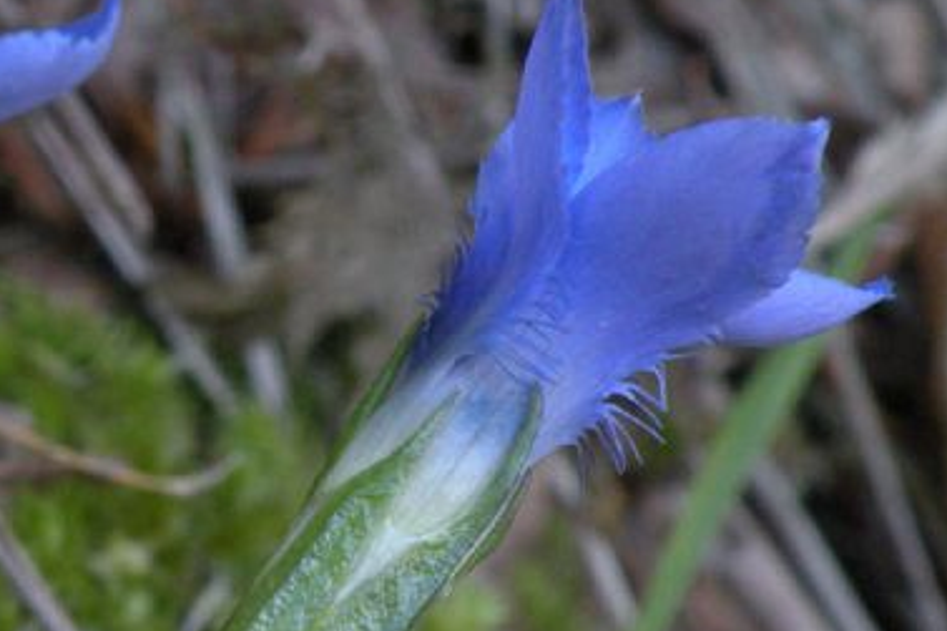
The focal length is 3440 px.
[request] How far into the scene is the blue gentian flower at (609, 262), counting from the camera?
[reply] 13.0 centimeters
